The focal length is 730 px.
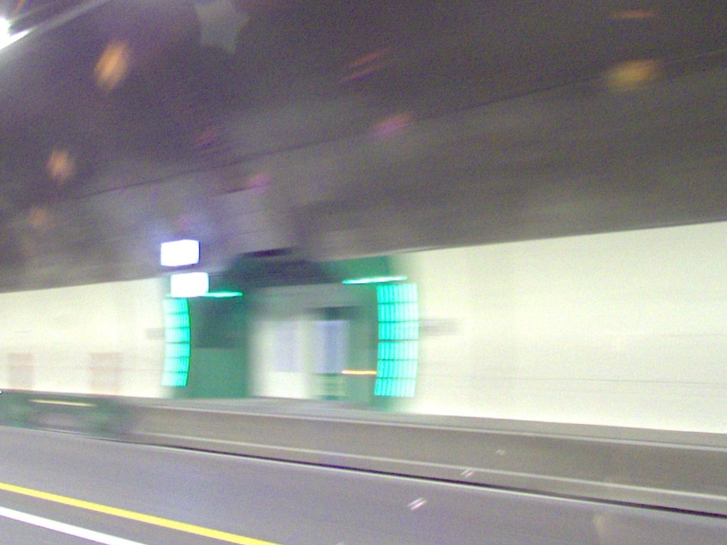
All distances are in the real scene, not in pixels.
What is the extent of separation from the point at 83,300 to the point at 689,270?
14.4 m

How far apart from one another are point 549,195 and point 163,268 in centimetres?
913

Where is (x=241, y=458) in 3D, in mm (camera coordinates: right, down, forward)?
(-1534, 2276, 8879)

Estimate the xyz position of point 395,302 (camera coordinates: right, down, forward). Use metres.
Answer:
(0.57, 0.57, 14.11)

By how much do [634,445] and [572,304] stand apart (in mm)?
2346

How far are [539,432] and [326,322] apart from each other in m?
5.68

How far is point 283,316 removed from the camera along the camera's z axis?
17.1 metres

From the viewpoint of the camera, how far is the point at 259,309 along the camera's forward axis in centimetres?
1749

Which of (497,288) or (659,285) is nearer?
(659,285)

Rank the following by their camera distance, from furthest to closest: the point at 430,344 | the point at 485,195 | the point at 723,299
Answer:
the point at 430,344, the point at 485,195, the point at 723,299

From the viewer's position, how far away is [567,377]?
1243 cm

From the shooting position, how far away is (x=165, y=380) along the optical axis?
17408 mm

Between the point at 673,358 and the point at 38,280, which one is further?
the point at 38,280

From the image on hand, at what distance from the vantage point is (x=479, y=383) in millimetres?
13187

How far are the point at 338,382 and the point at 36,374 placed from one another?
396 inches

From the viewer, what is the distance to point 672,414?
11502mm

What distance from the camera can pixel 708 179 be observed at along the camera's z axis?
36.5ft

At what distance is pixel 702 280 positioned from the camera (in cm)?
1154

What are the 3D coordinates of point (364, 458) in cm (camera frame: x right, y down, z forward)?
(1, 200, 797)

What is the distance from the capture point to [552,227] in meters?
12.4

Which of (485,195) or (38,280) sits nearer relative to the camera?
(485,195)

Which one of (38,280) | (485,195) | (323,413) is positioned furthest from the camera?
(38,280)

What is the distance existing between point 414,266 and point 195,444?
591 centimetres
